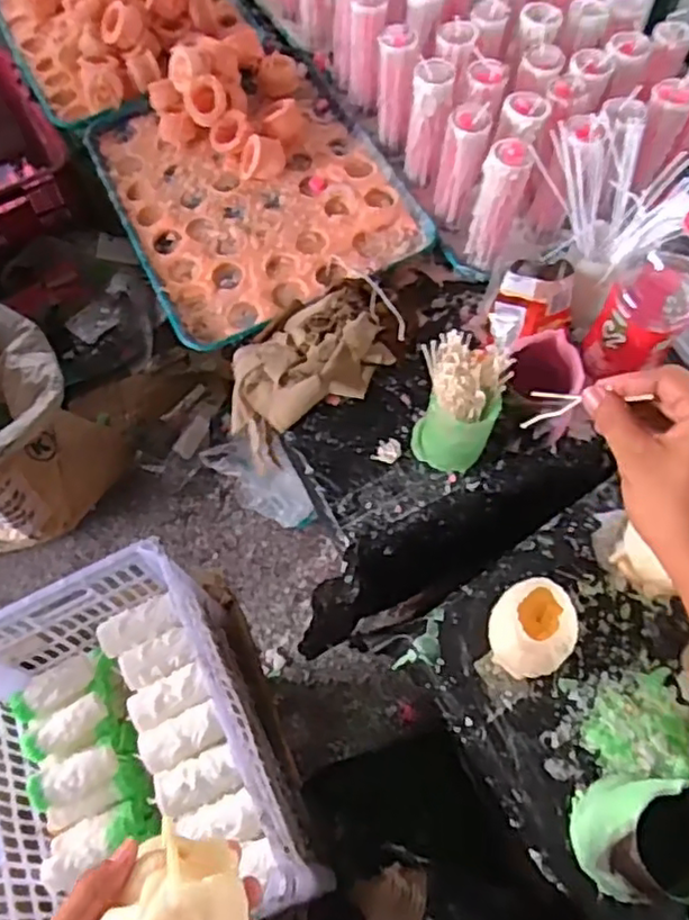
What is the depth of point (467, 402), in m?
0.676
